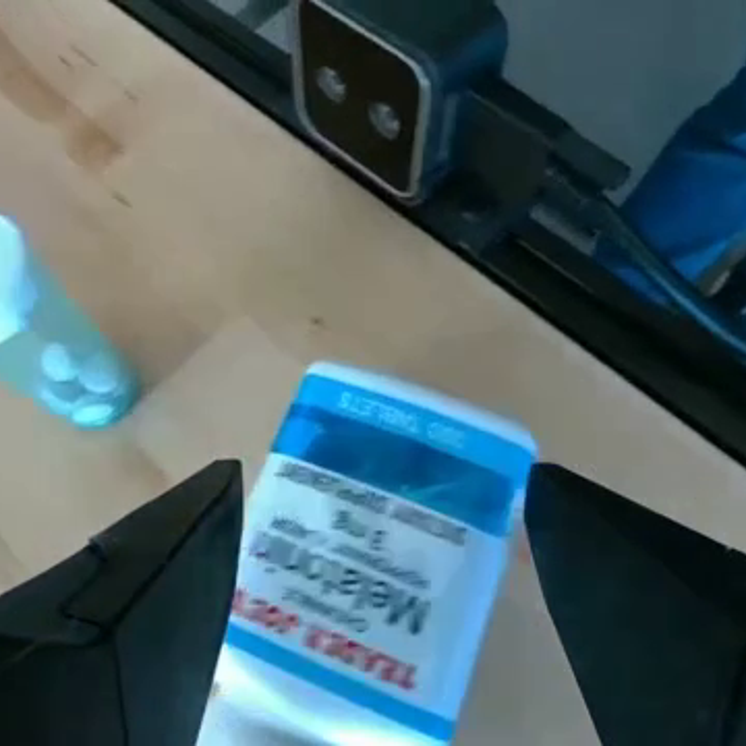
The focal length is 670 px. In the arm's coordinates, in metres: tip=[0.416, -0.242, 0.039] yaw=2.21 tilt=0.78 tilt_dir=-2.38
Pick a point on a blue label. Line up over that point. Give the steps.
Blue label: pixel (376, 543)
Going straight down, the gripper lands at: (400, 510)
Error right in the image: about -0.004 m
Error up in the image: about -0.006 m
Image right, in the arm's axes = (cos(yaw), sin(yaw)) = (cos(2.21), sin(2.21)) = (-0.597, 0.803)
Image up, in the arm's axes = (-sin(yaw), cos(yaw)) = (-0.803, -0.597)
Move = error right * image right + error up * image up = -0.004 * (-0.597, 0.803) + (-0.006) * (-0.803, -0.597) = (0.007, 0.000) m
Target = tip + move = (0.416, -0.242) + (0.007, 0.000) = (0.423, -0.242) m
Length of the move = sqrt(0.007^2 + 0.000^2) = 0.007 m
Lined up to begin with (within 0.02 m)? 0.007 < 0.02, so yes
